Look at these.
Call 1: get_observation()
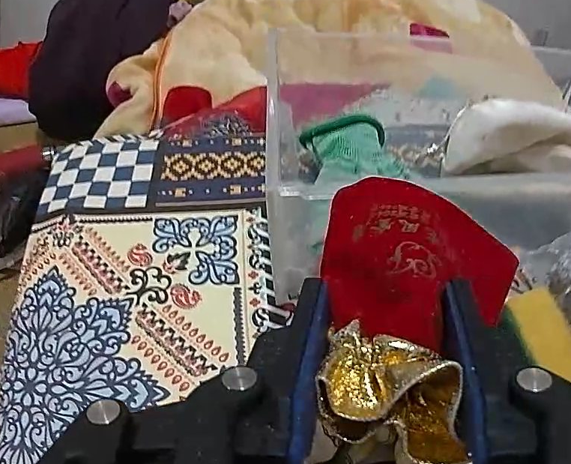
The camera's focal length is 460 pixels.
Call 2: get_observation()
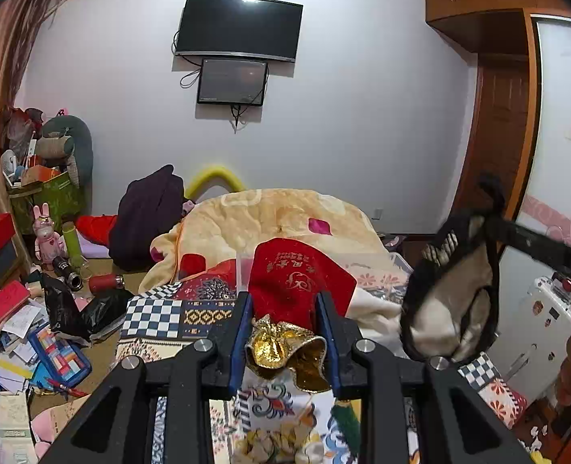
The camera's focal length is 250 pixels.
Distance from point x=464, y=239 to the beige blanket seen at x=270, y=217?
71.9 centimetres
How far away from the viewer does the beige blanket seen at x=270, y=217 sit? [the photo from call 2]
84.7 centimetres
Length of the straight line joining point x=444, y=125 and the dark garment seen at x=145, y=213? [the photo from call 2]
228.1 centimetres
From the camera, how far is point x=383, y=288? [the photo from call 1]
12.9 centimetres
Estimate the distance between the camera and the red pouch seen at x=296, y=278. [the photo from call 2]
13.1 centimetres
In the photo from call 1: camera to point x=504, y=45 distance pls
29.2 centimetres
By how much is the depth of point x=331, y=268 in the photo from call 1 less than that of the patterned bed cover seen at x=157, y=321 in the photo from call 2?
15.0 centimetres
